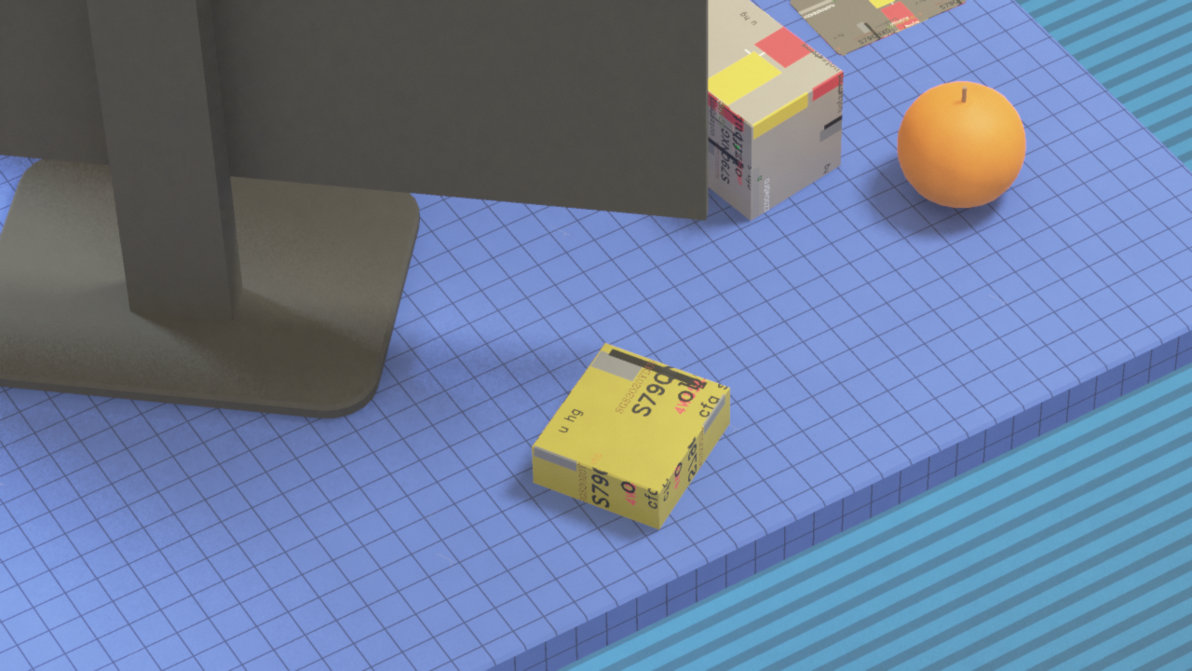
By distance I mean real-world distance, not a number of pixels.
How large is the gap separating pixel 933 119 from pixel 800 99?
71 mm

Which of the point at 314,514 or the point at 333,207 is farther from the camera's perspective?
the point at 333,207

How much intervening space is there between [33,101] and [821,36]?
18.42 inches

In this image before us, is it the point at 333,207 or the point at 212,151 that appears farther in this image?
the point at 333,207

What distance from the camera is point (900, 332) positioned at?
223.2 centimetres

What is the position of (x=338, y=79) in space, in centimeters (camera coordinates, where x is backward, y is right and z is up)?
(-213.3, -12.8, 12.8)

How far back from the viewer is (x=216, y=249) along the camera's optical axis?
86.44 inches

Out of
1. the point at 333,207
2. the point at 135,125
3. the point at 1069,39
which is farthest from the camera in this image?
the point at 1069,39

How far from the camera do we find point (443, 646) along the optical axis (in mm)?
2091

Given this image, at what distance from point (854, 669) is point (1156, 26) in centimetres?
73.6

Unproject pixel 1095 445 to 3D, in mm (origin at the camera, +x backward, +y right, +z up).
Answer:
(-3215, 376, -83)

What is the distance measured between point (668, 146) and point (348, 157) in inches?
6.54

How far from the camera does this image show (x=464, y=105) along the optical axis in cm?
213.2

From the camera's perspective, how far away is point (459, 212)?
2300 mm

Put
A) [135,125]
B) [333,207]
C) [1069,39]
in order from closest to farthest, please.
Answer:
[135,125]
[333,207]
[1069,39]

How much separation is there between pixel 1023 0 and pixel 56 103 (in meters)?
1.533

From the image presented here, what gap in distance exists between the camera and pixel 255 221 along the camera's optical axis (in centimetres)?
228.4

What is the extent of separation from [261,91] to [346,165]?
62 millimetres

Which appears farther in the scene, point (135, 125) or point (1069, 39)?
point (1069, 39)

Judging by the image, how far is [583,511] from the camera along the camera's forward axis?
84.65 inches

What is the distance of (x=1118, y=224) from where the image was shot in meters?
2.284

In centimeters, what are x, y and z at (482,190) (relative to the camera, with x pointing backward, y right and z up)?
(-217.3, -5.8, 7.4)

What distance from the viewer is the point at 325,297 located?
7.361ft
